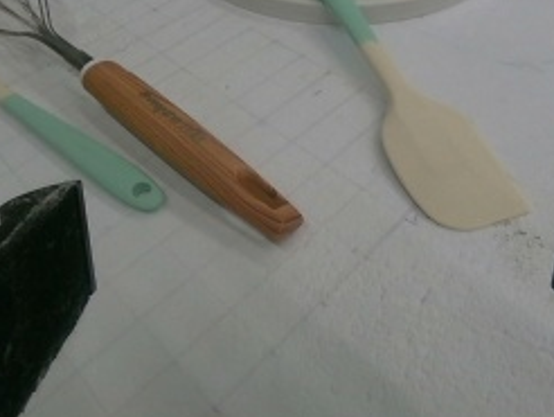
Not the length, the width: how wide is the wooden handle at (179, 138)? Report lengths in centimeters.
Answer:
1.9
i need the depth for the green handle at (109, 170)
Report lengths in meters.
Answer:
0.203
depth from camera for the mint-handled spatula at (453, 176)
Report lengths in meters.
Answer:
0.195
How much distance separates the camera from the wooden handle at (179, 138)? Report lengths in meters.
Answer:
0.193
